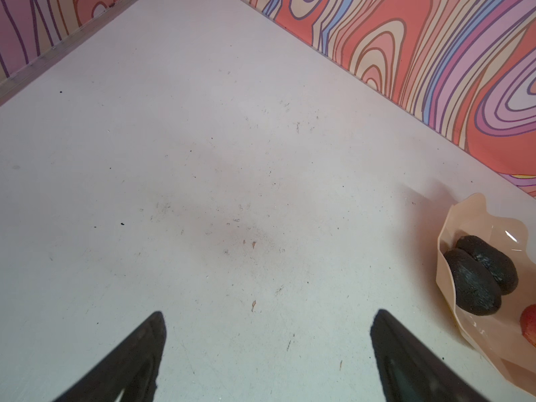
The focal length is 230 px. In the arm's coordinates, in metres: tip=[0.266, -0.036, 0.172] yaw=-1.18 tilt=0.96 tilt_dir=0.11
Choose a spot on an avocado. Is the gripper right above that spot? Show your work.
Avocado: at (485, 254)
Going straight down, the gripper lands at: (207, 318)
Gap right in the picture ≈ 0.391 m
Gap up in the picture ≈ 0.072 m
Picture right, in the arm's axes = (cos(yaw), sin(yaw)) = (cos(-1.18), sin(-1.18)) = (0.381, -0.925)
Picture up, in the arm's axes = (-sin(yaw), cos(yaw)) = (0.925, 0.381)
Move = gap right × picture right + gap up × picture up = 0.391 × (0.381, -0.925) + 0.072 × (0.925, 0.381) = (0.216, -0.334) m
Goal = tip + move = (0.266, -0.036) + (0.216, -0.334) = (0.482, -0.370) m
Length of the move = √(0.216² + (-0.334)²) = 0.398 m
Lined up (within 0.02 m)? 0.398 ≥ 0.02, so no
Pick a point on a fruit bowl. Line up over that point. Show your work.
Fruit bowl: at (527, 367)
Going straight down, the gripper lands at: (207, 318)
Gap right in the picture ≈ 0.419 m
Gap up in the picture ≈ -0.064 m
Picture right, in the arm's axes = (cos(yaw), sin(yaw)) = (cos(-1.18), sin(-1.18)) = (0.381, -0.925)
Picture up, in the arm's axes = (-sin(yaw), cos(yaw)) = (0.925, 0.381)
Move = gap right × picture right + gap up × picture up = 0.419 × (0.381, -0.925) + (-0.064) × (0.925, 0.381) = (0.100, -0.412) m
Goal = tip + move = (0.266, -0.036) + (0.100, -0.412) = (0.366, -0.448) m
Length of the move = √(0.100² + (-0.412)²) = 0.424 m
Lined up before the move (within 0.02 m)? 0.424 ≥ 0.02, so no
